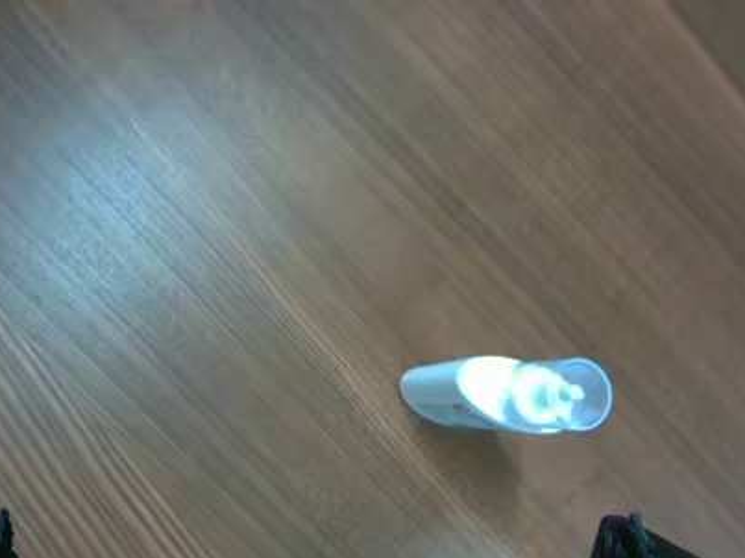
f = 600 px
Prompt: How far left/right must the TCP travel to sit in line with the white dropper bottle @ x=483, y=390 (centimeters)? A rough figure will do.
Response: right by 8 centimeters

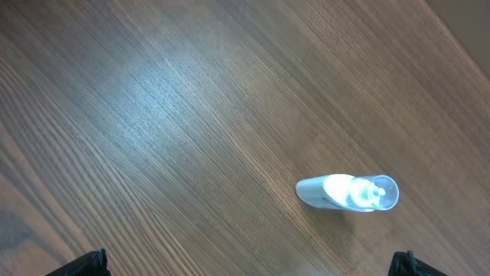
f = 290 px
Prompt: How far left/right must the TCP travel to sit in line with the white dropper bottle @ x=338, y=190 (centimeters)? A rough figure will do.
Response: right by 8 centimeters

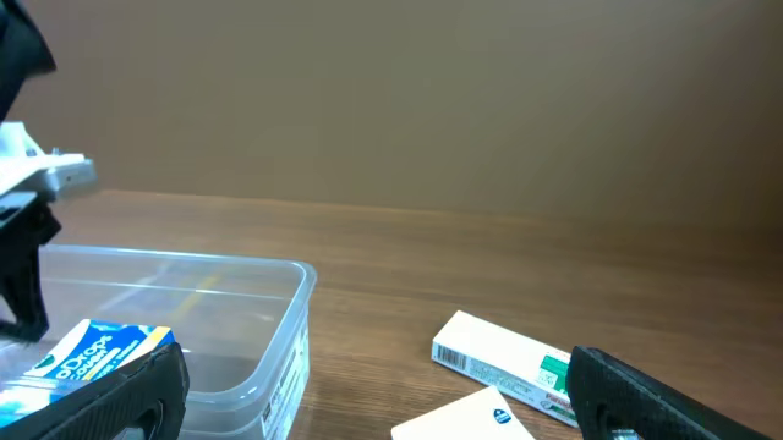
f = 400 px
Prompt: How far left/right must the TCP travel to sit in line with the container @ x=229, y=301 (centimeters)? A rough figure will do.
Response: left by 13 centimeters

